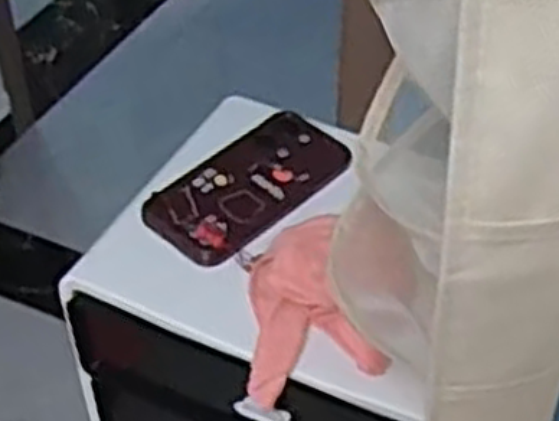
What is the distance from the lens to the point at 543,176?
366 mm

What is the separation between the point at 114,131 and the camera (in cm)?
245.6

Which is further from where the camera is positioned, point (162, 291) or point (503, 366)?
point (162, 291)

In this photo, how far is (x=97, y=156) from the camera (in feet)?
7.731

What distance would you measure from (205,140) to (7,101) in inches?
55.30

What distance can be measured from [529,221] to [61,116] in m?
2.047

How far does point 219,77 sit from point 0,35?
0.861 m

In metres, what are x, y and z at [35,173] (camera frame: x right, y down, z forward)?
(-0.519, -0.078, 2.189)

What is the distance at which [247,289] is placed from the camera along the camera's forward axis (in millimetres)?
713

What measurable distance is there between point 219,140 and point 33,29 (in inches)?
68.91

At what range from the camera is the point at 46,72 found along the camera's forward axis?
94.21 inches

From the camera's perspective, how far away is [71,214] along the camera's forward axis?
214.8 centimetres

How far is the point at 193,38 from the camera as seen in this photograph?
2783mm

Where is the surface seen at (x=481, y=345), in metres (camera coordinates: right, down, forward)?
(0.085, 0.057, 0.428)

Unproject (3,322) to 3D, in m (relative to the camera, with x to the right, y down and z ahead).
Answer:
(-0.489, 0.198, 1.811)

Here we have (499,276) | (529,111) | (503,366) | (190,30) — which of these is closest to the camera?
(529,111)

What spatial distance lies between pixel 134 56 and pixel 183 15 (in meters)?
0.241

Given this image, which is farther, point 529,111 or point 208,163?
point 208,163

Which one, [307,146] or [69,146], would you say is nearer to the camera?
[307,146]

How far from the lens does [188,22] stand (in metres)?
2.780

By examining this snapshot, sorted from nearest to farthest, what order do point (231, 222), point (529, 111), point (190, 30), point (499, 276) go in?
point (529, 111) → point (499, 276) → point (231, 222) → point (190, 30)

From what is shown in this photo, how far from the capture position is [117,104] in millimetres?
2509
